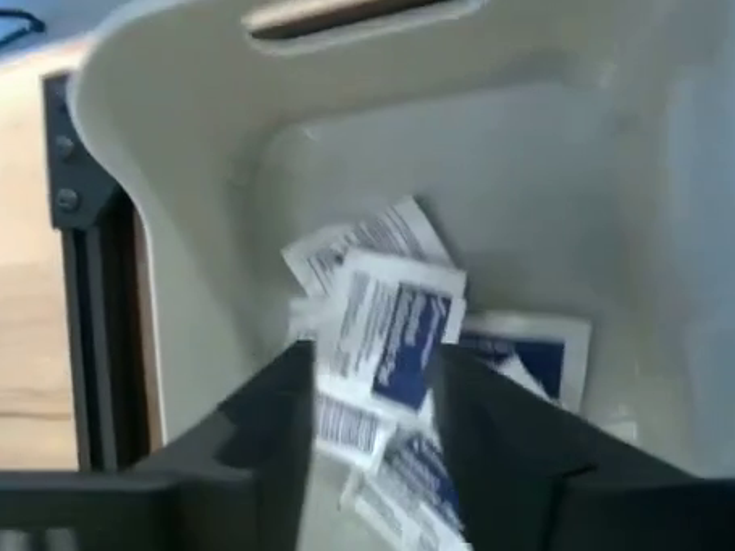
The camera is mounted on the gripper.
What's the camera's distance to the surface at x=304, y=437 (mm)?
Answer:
Looks like 84 millimeters.
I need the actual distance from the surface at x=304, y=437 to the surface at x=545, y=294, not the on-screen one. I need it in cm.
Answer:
Roughly 10.7 centimeters in a straight line.
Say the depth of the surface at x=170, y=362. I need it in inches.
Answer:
That's 5.7 inches.
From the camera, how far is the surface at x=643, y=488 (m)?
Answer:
It's 0.049 meters away.
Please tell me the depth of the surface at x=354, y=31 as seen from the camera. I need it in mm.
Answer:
It's about 132 millimeters away.
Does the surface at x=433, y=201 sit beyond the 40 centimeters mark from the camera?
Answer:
No.
